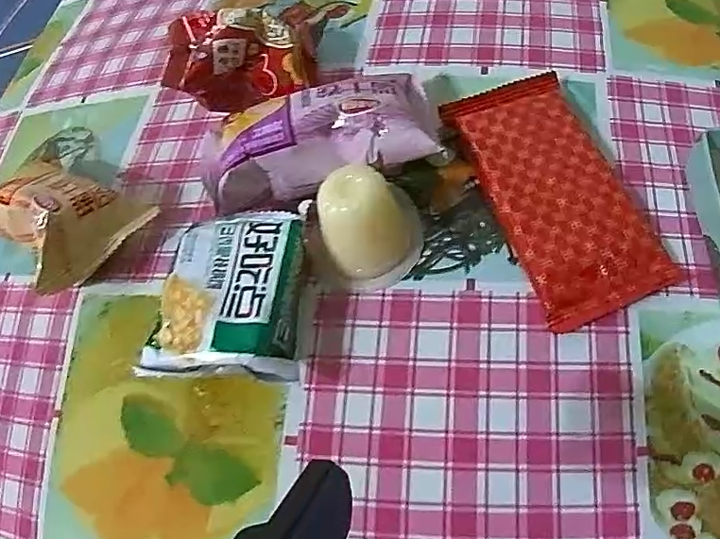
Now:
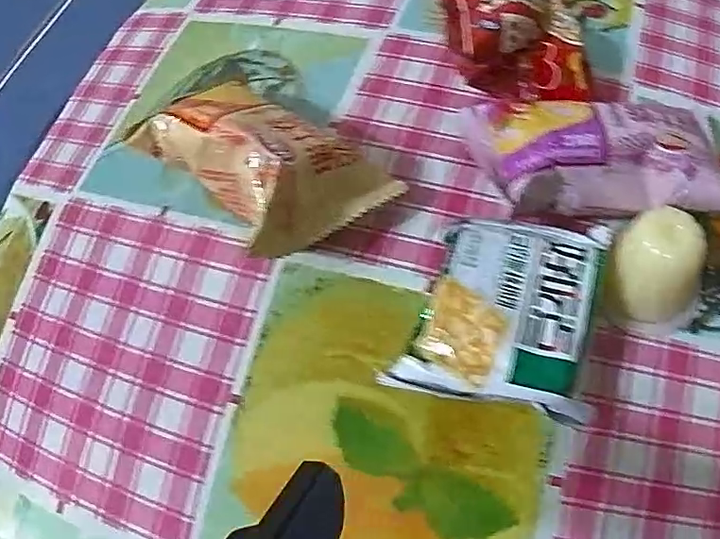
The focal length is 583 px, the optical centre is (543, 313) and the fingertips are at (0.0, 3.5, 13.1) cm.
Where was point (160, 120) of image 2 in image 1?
out of view
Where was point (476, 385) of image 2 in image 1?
[190, 359]
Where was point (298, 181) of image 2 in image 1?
[66, 227]
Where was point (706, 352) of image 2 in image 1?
[431, 295]
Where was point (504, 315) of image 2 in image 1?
[211, 296]
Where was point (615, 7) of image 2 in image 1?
[356, 2]
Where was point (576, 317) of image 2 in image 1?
[268, 284]
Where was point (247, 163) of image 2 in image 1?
[35, 222]
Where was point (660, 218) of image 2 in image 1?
[338, 177]
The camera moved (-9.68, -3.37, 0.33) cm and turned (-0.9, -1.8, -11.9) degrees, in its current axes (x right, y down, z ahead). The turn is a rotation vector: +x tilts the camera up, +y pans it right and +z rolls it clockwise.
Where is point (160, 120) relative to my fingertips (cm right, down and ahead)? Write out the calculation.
Same point in image 1: out of view, so can't triangulate
Depth ≈ 17.7 cm
Right of the camera ≈ -14.5 cm
Down from the camera ≈ -7.4 cm
Offset = (right, down, depth) - fingertips = (-14.5, -7.4, 17.7) - (0.0, 3.5, 13.1) = (-14.5, -10.9, 4.6) cm
Between the fingers? no
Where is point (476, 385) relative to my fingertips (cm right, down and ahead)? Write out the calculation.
Same point in image 1: (190, 359)
Lens distortion: too large to triangulate
Depth ≈ 17.5 cm
Right of the camera = (x - centre x) * depth / focal length = (476 - 543) * 17.5 / 583 = -2.0 cm
Down from the camera = (y - centre y) * depth / focal length = (385 - 313) * 17.5 / 583 = 2.2 cm
Offset = (right, down, depth) - fingertips = (-2.0, 2.2, 17.5) - (0.0, 3.5, 13.1) = (-2.0, -1.3, 4.4) cm
Between the fingers? no
